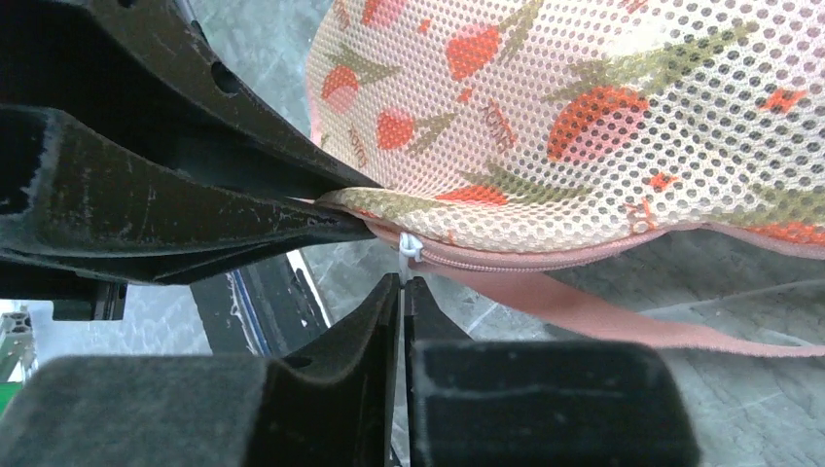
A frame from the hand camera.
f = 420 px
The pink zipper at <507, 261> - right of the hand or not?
Yes.
